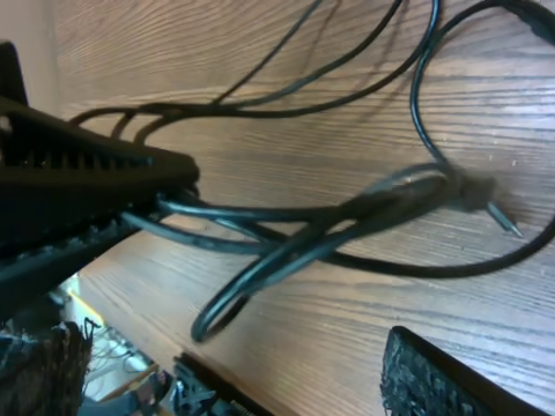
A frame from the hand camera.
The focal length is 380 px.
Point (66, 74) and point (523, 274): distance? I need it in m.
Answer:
approx. 0.764m
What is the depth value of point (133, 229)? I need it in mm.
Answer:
approx. 118mm
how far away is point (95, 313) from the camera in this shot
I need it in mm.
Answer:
approx. 765mm
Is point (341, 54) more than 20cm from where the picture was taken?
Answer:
yes
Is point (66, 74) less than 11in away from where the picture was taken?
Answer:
no
